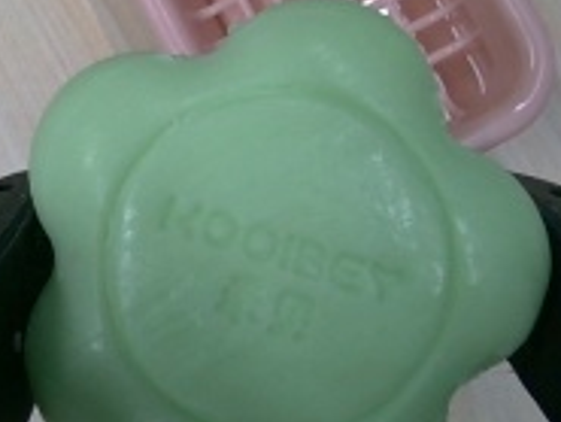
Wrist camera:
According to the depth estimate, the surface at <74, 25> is 0.186 m from the camera.
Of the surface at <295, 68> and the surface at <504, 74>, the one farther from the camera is the surface at <504, 74>.
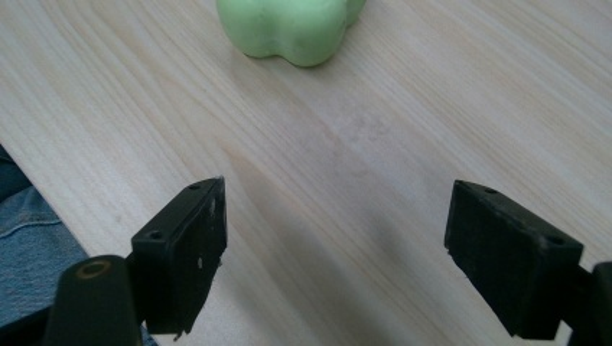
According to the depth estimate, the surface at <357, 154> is 0.136 m from the camera.
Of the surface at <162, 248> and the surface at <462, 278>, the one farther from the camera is the surface at <462, 278>.
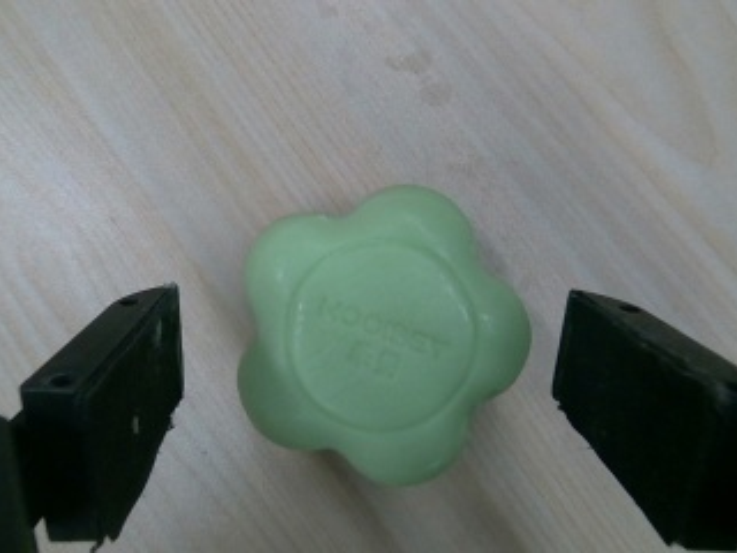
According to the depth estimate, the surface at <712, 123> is 0.149 m from the camera.
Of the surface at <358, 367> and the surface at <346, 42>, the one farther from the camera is the surface at <346, 42>.
